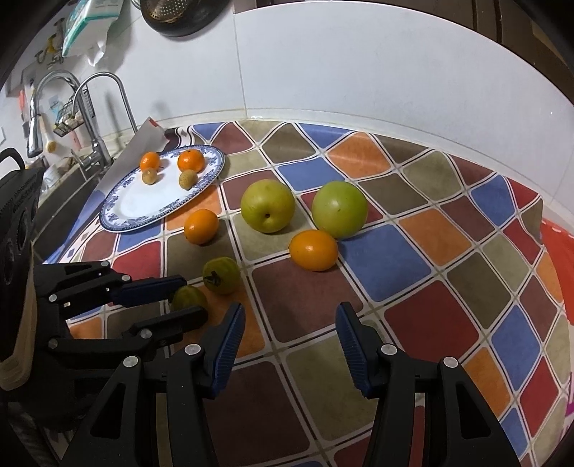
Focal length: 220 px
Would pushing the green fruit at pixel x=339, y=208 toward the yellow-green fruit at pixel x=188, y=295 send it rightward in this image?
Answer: no
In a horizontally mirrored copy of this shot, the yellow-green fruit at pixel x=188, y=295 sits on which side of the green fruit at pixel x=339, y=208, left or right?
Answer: right
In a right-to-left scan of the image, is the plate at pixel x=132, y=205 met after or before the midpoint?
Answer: after
